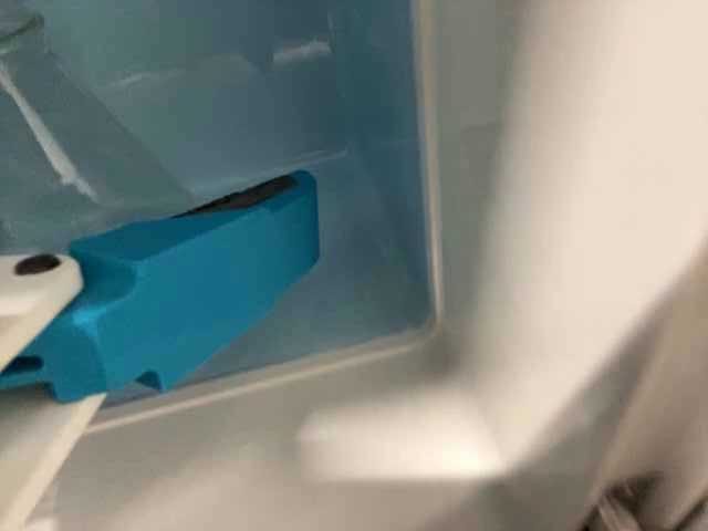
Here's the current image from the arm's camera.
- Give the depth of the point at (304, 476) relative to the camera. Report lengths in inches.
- Approx. 5.1 in
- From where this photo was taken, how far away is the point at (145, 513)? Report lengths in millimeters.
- Approx. 128 mm
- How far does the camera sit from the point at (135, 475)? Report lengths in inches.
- Approx. 5.3 in
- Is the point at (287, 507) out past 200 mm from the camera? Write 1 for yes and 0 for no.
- 0
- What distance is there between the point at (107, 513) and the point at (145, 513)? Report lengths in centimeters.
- Approx. 1.0 cm
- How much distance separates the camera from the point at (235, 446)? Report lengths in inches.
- Approx. 5.4 in
